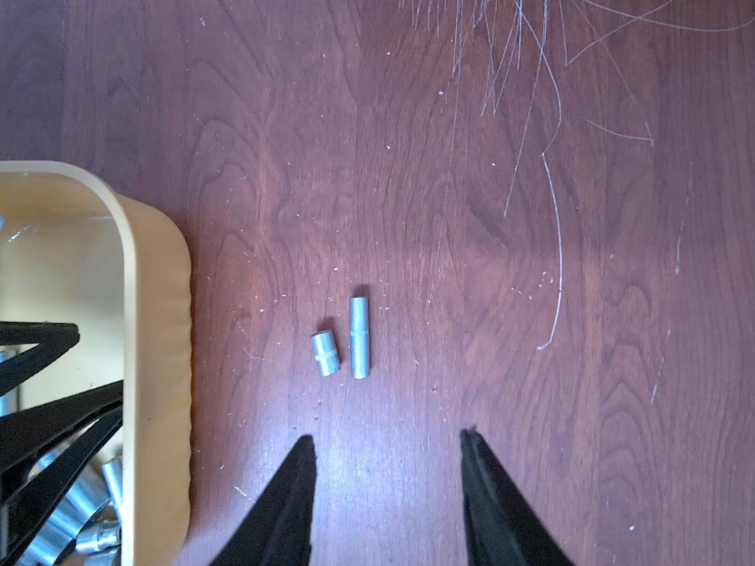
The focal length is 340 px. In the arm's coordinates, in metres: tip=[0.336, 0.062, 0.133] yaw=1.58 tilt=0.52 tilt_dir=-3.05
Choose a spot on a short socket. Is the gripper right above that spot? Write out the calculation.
Short socket: pixel (326, 354)
Going straight down, the gripper lands at: (405, 359)
Error right in the image ~ -0.048 m
Error up in the image ~ 0.004 m
Image right, in the arm's axes = (cos(yaw), sin(yaw)) = (cos(1.58), sin(1.58)) = (-0.009, 1.000)
Image up, in the arm's axes = (-sin(yaw), cos(yaw)) = (-1.000, -0.009)
Move = error right * image right + error up * image up = -0.048 * (-0.009, 1.000) + 0.004 * (-1.000, -0.009) = (-0.004, -0.048) m
New position = tip + move = (0.336, 0.062) + (-0.004, -0.048) = (0.332, 0.014) m
Length of the move = sqrt((-0.004)**2 + (-0.048)**2) = 0.048 m
Lined up (within 0.02 m)? 0.048 >= 0.02, so no
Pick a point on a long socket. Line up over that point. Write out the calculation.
Long socket: pixel (358, 338)
Going straight down, the gripper lands at: (405, 359)
Error right in the image ~ -0.029 m
Error up in the image ~ 0.013 m
Image right, in the arm's axes = (cos(yaw), sin(yaw)) = (cos(1.58), sin(1.58)) = (-0.009, 1.000)
Image up, in the arm's axes = (-sin(yaw), cos(yaw)) = (-1.000, -0.009)
Move = error right * image right + error up * image up = -0.029 * (-0.009, 1.000) + 0.013 * (-1.000, -0.009) = (-0.013, -0.029) m
New position = tip + move = (0.336, 0.062) + (-0.013, -0.029) = (0.323, 0.033) m
Length of the move = sqrt((-0.013)**2 + (-0.029)**2) = 0.032 m
Lined up already (within 0.02 m)? 0.032 >= 0.02, so no
